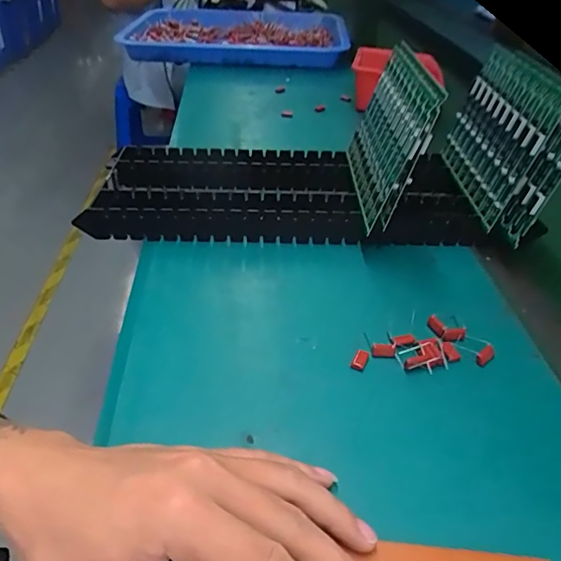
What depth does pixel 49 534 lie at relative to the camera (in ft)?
0.687

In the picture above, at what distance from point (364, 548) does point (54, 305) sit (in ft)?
5.220

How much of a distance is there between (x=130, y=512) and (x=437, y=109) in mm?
330

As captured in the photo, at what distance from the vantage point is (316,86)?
2.747ft

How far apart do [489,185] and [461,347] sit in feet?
0.558

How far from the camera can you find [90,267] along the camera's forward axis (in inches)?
62.87

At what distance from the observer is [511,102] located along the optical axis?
0.452m

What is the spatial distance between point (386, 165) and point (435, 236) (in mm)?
86

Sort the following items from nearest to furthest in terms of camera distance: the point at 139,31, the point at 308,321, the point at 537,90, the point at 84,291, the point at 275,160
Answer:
1. the point at 308,321
2. the point at 537,90
3. the point at 275,160
4. the point at 139,31
5. the point at 84,291

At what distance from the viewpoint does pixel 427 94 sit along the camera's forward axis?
0.390 metres

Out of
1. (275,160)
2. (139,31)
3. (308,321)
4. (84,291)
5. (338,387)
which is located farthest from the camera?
(84,291)

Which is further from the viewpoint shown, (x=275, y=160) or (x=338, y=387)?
(x=275, y=160)

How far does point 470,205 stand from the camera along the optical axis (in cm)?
46.9

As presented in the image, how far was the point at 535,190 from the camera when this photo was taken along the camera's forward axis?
411 mm

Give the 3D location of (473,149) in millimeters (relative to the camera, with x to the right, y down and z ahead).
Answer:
(191, -130, 496)

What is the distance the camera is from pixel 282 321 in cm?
37.6

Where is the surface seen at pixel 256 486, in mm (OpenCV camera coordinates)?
(-11, 95, 231)

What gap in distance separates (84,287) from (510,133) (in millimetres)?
1439

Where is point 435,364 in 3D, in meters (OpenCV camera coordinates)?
(0.107, 0.058, 0.347)

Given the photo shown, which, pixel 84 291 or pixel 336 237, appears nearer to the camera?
pixel 336 237

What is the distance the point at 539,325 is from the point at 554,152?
0.138m

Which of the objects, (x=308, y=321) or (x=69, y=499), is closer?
(x=69, y=499)

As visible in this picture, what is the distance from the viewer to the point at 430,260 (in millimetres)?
454
